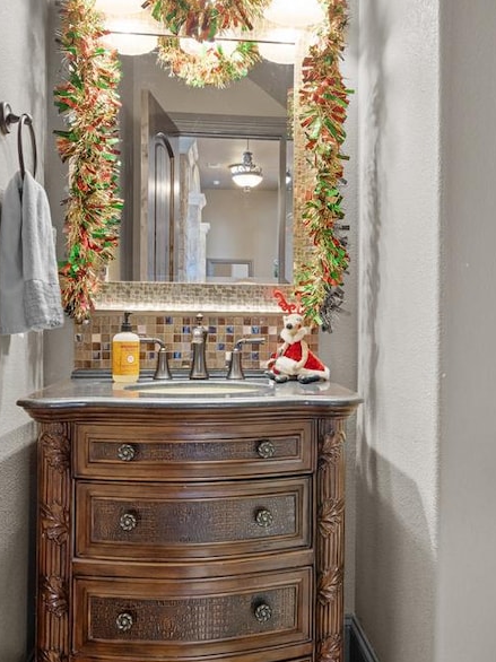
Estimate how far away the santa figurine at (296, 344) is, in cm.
202.0
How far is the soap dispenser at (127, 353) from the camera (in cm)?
199.5
